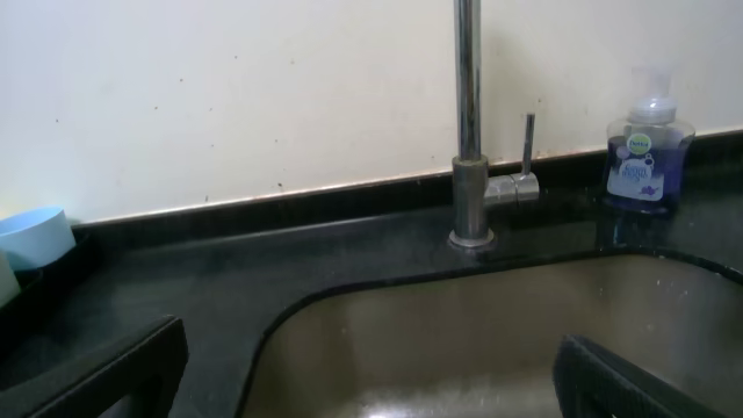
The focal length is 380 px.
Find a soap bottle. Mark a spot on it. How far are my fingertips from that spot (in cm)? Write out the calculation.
Where the fingertips would meet: pixel (371, 347), depth ≈ 9.7 cm
Soap bottle: pixel (651, 138), depth ≈ 41.2 cm
Ahead = object depth − fingertip depth = 41.2 − 9.7 = 31.5 cm
Right of the fingertips ≈ 30.8 cm
Down from the fingertips ≈ -11.6 cm
Distance = √(ahead² + right² + down²) = √(31.5² + 30.8² + (-11.6)²) = 45.6 cm
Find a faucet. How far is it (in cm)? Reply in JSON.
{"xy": [481, 192], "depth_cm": 40.2}
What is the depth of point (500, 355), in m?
0.429
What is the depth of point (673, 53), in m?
0.455
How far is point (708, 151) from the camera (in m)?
0.496
